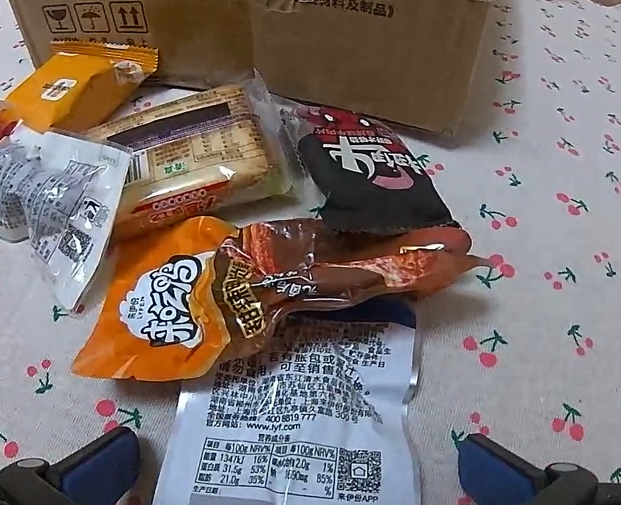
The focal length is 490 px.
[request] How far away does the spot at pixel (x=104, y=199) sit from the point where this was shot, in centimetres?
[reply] about 16.7 centimetres
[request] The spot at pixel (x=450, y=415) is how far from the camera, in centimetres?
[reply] about 15.2 centimetres
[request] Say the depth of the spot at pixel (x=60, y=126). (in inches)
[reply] about 8.0 inches
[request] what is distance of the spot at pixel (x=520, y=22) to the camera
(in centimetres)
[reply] about 32.5 centimetres
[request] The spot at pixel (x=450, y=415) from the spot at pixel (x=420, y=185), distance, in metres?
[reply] about 0.084 metres
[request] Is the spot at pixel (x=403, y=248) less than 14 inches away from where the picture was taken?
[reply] yes
